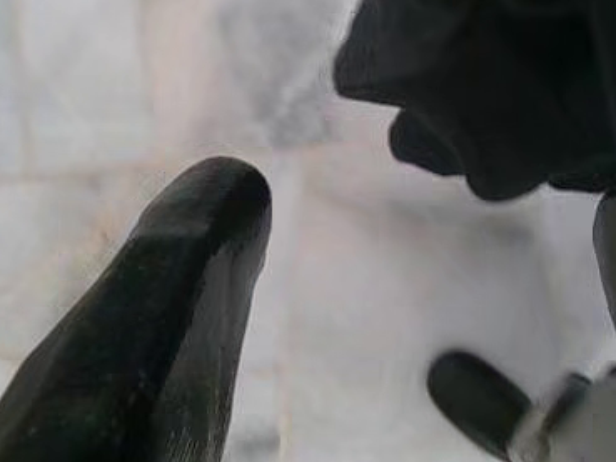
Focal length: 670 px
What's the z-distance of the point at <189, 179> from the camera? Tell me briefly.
Roughly 0.098 meters from the viewpoint.
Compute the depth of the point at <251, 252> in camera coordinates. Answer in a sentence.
The point at <251, 252> sits about 0.096 meters away.
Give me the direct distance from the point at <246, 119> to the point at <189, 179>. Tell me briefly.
Somewhere around 0.629 meters.
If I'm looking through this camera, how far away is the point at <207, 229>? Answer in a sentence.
I'd estimate 0.077 meters.
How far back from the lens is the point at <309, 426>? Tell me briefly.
Depth: 0.647 meters.
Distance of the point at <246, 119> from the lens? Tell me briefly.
Looks like 0.716 meters.
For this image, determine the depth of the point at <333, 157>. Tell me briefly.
Somewhere near 0.699 meters.
